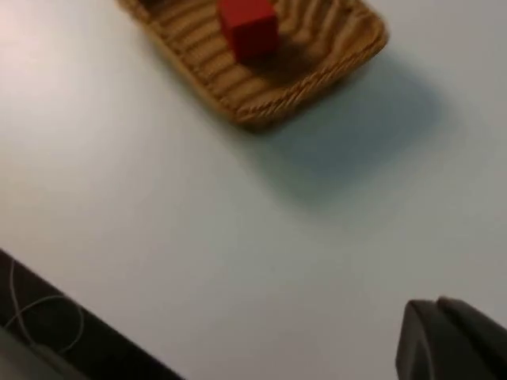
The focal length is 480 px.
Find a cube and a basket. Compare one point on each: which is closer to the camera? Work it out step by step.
Cube: pixel (248, 28), depth ≈ 49.8 cm
Basket: pixel (269, 101), depth ≈ 44.2 cm
Compare the depths: 44.2 < 49.8
Closer: basket
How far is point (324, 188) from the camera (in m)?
0.46
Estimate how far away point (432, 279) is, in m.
0.42
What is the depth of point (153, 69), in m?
0.54
